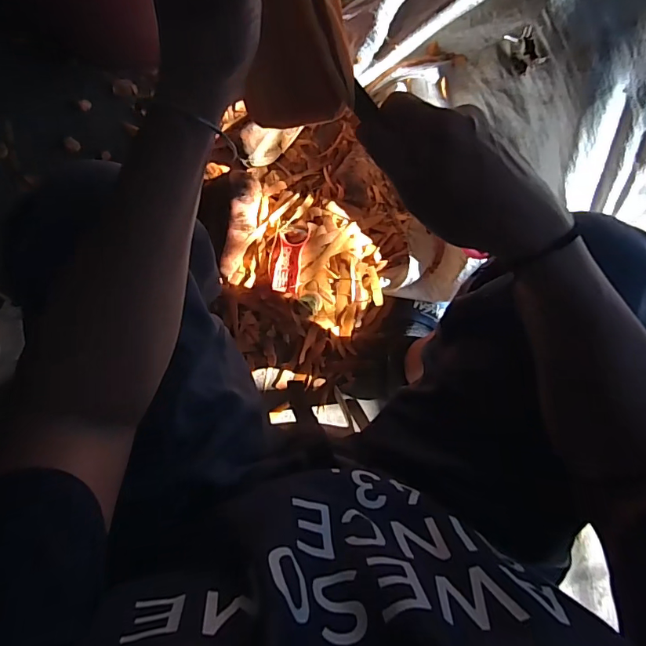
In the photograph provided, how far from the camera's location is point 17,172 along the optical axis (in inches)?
31.57

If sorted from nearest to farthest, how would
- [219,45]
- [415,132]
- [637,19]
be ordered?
[219,45]
[415,132]
[637,19]

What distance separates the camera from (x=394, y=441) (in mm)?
484

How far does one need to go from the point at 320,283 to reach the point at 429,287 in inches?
7.74

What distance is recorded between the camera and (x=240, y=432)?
41.9 cm

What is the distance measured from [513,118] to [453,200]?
57.4 centimetres

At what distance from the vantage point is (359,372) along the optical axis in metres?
0.90

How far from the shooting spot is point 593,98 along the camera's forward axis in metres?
0.68

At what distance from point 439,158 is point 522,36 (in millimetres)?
584

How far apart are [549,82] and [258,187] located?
50.3 centimetres

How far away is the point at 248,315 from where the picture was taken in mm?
860

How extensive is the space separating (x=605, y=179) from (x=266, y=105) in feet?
2.08

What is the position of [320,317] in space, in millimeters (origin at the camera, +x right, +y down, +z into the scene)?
(-8, -16, 866)

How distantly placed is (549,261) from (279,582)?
0.771 ft

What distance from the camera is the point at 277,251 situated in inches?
31.97

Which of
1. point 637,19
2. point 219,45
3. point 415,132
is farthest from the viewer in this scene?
point 637,19

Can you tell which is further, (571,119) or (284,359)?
(284,359)

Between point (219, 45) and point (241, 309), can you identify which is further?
point (241, 309)

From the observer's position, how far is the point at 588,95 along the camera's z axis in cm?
68.3

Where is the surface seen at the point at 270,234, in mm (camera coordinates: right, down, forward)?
(-97, -162, 805)

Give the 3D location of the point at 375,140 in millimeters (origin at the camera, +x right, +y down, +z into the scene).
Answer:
(35, -124, 299)

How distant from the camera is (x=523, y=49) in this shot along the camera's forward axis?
69.4cm
